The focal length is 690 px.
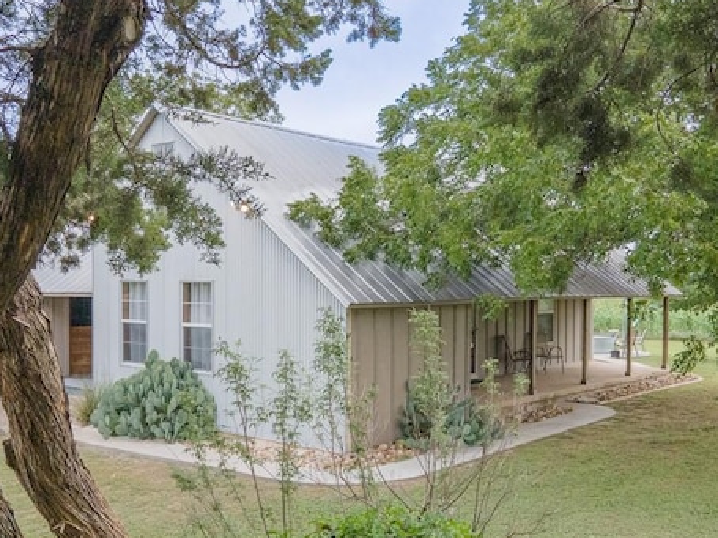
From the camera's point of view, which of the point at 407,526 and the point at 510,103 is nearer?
the point at 407,526

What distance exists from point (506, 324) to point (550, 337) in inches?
134

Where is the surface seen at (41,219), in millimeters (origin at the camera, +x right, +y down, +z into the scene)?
(-1045, -162, 2325)

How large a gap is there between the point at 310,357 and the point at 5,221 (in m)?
7.24

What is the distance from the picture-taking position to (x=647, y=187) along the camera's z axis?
698cm

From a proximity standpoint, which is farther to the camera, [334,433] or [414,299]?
[414,299]

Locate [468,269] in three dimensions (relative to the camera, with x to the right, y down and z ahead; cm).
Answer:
(151, 1, 940)

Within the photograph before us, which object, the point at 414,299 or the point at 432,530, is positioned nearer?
the point at 432,530

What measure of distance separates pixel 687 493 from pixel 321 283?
4.95 m

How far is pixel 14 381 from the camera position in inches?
138

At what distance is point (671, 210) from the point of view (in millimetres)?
6685

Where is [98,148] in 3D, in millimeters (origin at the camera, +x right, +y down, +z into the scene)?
(-1899, -878, 5142)

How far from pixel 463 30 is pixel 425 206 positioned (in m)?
3.01

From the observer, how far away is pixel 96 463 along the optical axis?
870 centimetres

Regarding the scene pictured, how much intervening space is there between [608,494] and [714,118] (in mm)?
4476

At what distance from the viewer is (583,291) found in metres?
13.4

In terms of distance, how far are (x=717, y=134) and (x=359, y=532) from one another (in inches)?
125

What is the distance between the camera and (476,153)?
28.4ft

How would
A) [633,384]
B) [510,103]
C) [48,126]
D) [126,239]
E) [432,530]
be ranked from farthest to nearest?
1. [633,384]
2. [126,239]
3. [510,103]
4. [432,530]
5. [48,126]

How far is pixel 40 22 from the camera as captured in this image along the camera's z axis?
373 centimetres

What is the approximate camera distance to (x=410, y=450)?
894 cm

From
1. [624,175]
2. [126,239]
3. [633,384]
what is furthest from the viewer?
[633,384]

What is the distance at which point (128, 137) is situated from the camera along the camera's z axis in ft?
18.0
